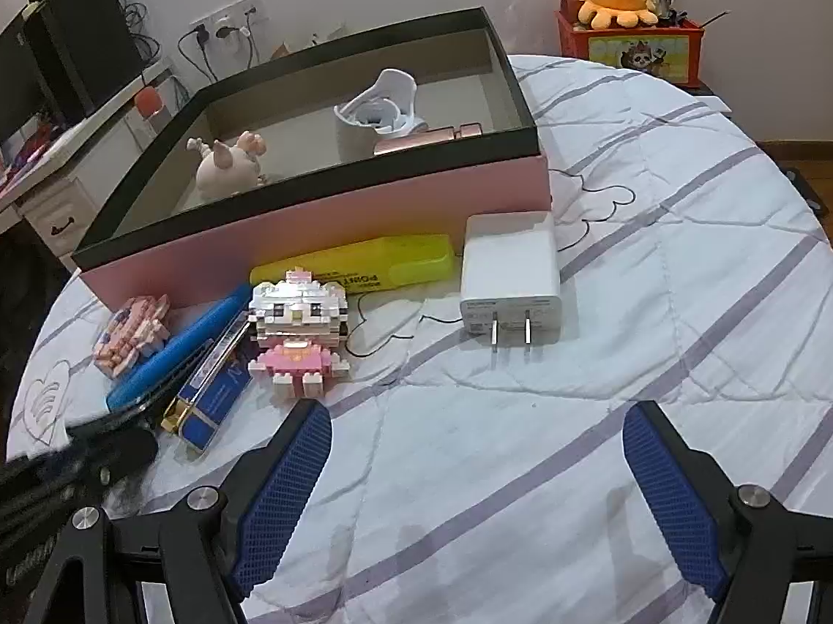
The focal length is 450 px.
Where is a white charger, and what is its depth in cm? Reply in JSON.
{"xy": [513, 275], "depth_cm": 17.4}
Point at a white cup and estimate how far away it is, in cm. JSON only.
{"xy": [381, 110], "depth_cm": 25.2}
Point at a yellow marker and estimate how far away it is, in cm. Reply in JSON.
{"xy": [367, 268], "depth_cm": 19.8}
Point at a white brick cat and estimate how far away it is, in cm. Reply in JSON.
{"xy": [297, 322], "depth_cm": 17.3}
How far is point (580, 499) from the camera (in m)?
0.129
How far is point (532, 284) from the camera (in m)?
0.169
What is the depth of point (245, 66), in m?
1.069
